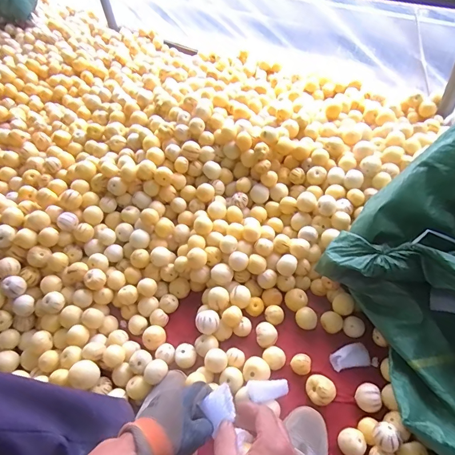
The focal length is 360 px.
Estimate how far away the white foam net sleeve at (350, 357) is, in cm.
79.6
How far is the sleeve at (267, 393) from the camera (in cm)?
73.3
